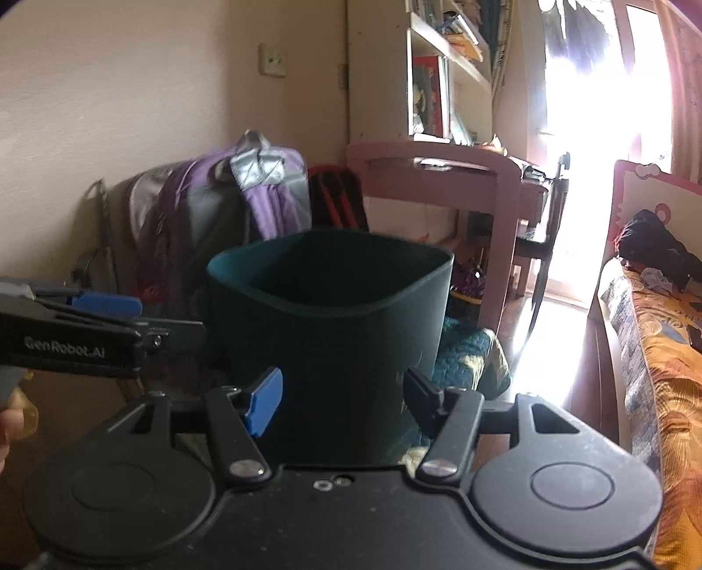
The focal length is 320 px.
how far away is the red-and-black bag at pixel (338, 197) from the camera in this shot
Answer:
0.820 m.
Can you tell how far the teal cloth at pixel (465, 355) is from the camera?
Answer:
0.647 m.
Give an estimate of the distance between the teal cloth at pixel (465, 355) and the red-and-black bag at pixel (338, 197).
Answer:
0.498 m.
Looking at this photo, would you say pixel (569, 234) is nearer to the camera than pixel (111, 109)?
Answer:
No.
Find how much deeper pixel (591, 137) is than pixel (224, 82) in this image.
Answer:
0.756 m.
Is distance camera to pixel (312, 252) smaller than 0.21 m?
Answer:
No.
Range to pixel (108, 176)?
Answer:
0.425 m.
